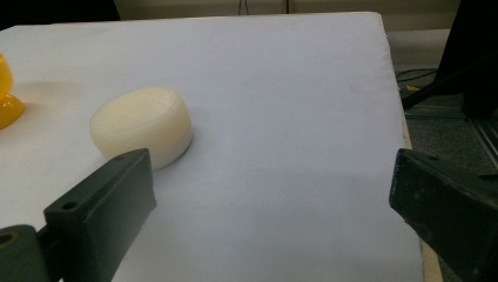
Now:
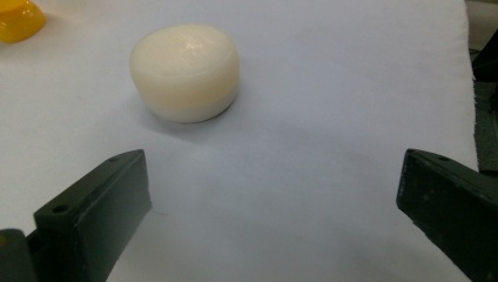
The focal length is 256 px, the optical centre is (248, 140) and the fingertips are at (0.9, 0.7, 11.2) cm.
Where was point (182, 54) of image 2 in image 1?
[134, 113]
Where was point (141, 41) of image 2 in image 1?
[100, 109]
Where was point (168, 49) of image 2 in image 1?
[122, 111]
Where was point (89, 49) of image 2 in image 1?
[62, 126]
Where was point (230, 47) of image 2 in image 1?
[176, 100]
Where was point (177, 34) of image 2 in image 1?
[130, 98]
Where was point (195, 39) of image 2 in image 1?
[145, 98]
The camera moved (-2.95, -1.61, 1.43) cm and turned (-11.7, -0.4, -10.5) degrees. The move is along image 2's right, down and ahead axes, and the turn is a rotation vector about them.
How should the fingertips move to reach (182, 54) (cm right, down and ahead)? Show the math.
In image 1: (134, 113)
Lens distortion: small
Corrected for the turn = (134, 113) rotated by (11.7, 0.4, 10.5) degrees = (142, 37)
Disparity in x = 142 − 182 = -40 px
Pixels from centre = 142 − 248 = -106 px
Depth = (focal length × move right − pixels from centre × move ahead) ÷ disparity = (256 × (-2.95) − (-106) × 1.43) ÷ (-40) = (-755.2 − (-151.58)) ÷ (-40) = -603.62 ÷ (-40) = 15.1 cm
Right of the camera = (x − centre x) × depth ÷ focal length = (182 − 248) × 15.1 ÷ 256 = -3.9 cm
Down from the camera = (y − centre y) × depth ÷ focal length = (54 − 140) × 15.1 ÷ 256 = -5.1 cm
Offset = (right, down, depth) − fingertips = (-3.9, -5.1, 15.1) − (0.9, 0.7, 11.2) = (-4.8, -5.8, 3.9) cm
Is that point where the fingertips would close? no
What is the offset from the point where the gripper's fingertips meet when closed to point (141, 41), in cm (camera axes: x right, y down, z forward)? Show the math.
In image 1: (100, 109)
Lens distortion: small
Corrected for the turn = (100, 109) rotated by (11.7, 0.4, 10.5) degrees = (107, 26)
Disparity in x = 107 − 141 = -34 px
Pixels from centre = 107 − 248 = -141 px
Depth = (focal length × move right − pixels from centre × move ahead) ÷ disparity = (256 × (-2.95) − (-141) × 1.43) ÷ (-34) = (-755.2 − (-201.63)) ÷ (-34) = -553.57 ÷ (-34) = 16.3 cm
Right of the camera = (x − centre x) × depth ÷ focal length = (141 − 248) × 16.3 ÷ 256 = -6.8 cm
Down from the camera = (y − centre y) × depth ÷ focal length = (41 − 140) × 16.3 ÷ 256 = -6.3 cm
Offset = (right, down, depth) − fingertips = (-6.8, -6.3, 16.3) − (0.9, 0.7, 11.2) = (-7.7, -7.0, 5.1) cm
Is that point where the fingertips would close? no
